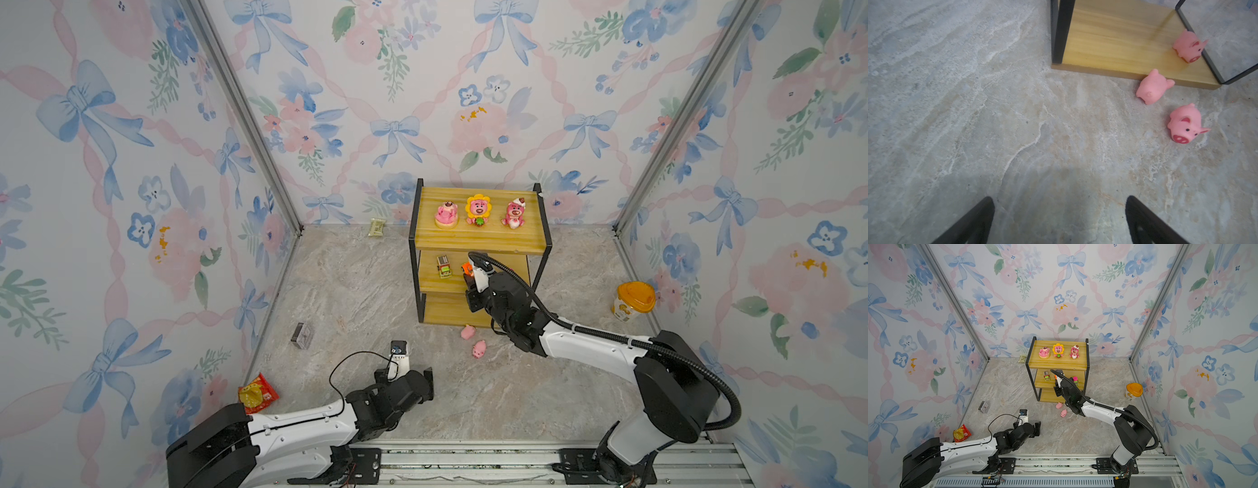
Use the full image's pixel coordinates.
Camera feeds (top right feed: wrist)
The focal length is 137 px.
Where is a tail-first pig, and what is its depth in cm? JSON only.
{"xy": [1152, 87], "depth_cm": 17.7}
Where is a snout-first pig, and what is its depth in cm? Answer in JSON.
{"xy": [1184, 125], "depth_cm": 16.6}
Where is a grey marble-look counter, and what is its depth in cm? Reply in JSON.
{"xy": [973, 110], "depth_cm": 14.6}
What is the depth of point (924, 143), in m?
0.13
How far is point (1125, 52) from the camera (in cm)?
21.4
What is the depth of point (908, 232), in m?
0.10
